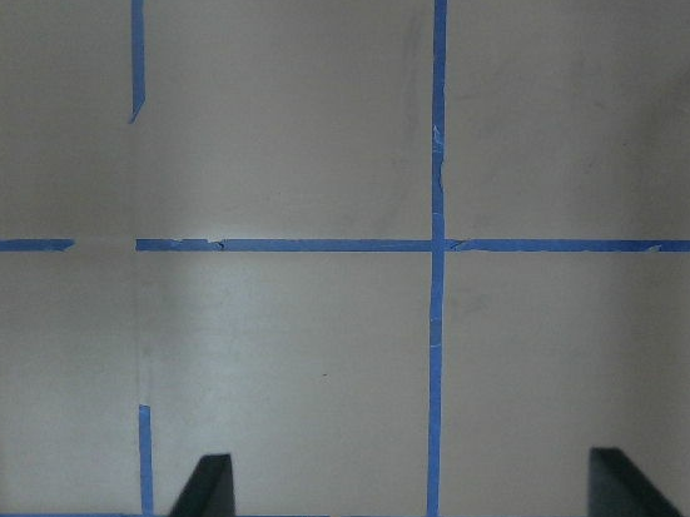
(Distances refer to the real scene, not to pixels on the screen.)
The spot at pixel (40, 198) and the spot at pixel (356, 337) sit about 28.5 cm from each other.
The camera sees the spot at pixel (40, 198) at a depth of 48.8 cm.
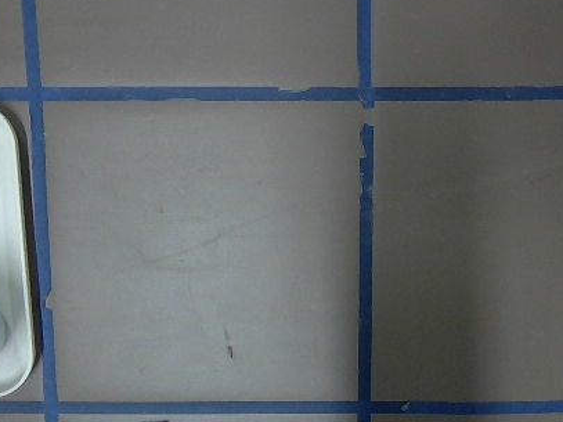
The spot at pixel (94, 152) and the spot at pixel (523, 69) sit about 31.9 cm from each other.
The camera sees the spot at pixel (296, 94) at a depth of 46.6 cm.
